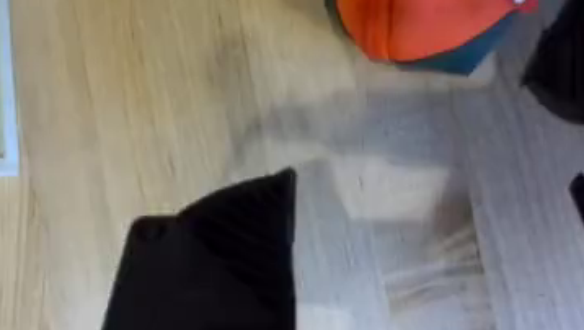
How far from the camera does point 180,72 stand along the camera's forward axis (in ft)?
0.998

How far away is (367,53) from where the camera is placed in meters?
0.239

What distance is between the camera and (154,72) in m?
0.308

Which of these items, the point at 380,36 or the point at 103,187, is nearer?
the point at 380,36

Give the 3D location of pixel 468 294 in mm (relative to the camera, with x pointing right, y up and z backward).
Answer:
(80, -58, -267)

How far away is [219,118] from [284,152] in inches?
1.51

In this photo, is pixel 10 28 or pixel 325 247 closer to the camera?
pixel 325 247

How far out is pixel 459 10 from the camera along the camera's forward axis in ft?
0.718

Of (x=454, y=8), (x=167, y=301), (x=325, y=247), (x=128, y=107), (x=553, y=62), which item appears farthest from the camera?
(x=128, y=107)

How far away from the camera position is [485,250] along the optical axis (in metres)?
0.265

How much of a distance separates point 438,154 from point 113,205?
16.9 cm

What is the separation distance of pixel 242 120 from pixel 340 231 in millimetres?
73

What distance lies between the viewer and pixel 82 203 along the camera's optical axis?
0.320 meters

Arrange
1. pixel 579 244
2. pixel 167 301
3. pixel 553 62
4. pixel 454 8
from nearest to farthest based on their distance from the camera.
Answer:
pixel 167 301 → pixel 553 62 → pixel 454 8 → pixel 579 244

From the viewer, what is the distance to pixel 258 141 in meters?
0.293

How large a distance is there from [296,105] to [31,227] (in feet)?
0.537

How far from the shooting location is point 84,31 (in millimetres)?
319

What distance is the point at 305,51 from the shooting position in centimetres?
28.6

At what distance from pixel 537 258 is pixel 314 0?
0.513 ft

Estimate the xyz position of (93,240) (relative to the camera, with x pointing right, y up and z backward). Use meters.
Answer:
(-0.106, -0.040, -0.319)

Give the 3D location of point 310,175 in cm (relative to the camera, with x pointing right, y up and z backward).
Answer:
(0.9, -0.5, -28.6)

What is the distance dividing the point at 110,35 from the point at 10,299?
0.515 ft

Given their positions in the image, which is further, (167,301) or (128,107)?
(128,107)
